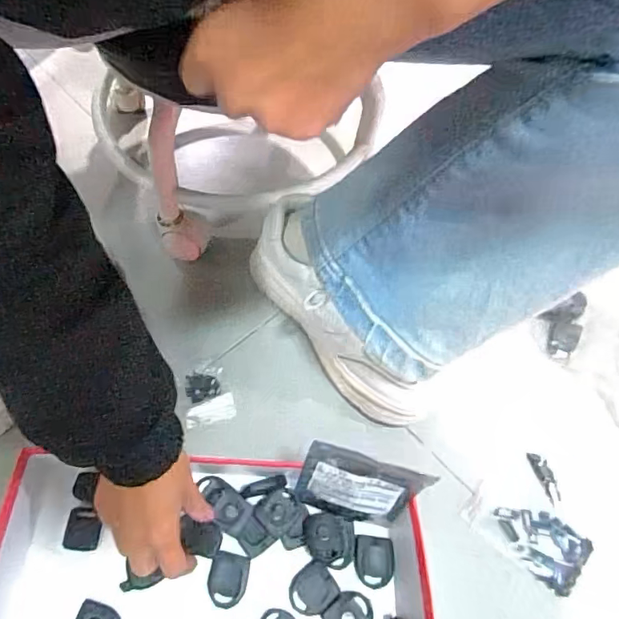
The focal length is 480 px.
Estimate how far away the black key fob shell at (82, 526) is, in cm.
41.1
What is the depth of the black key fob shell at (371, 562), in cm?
40.0
